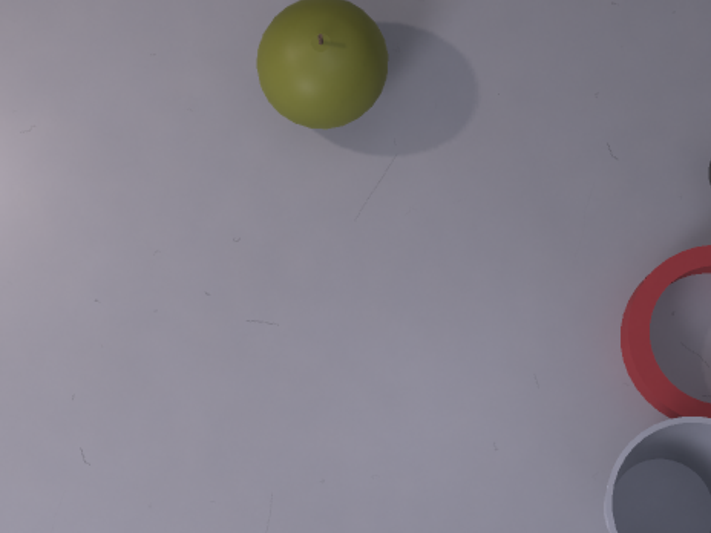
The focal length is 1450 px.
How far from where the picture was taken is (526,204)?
83.4cm

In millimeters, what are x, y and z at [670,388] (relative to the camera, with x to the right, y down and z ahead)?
(169, 65, 790)

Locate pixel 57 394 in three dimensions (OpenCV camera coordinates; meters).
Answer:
(-0.169, 0.073, 0.813)

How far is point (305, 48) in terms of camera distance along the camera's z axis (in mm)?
781

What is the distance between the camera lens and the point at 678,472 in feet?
2.628

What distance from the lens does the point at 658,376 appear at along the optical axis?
79.1cm

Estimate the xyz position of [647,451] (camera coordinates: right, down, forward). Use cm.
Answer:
(15.3, 9.7, 77.3)

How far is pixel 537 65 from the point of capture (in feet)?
2.786

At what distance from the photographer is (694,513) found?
79.7 centimetres

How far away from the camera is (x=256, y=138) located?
841 millimetres

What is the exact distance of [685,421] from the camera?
724mm

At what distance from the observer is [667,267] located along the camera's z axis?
80.2 centimetres
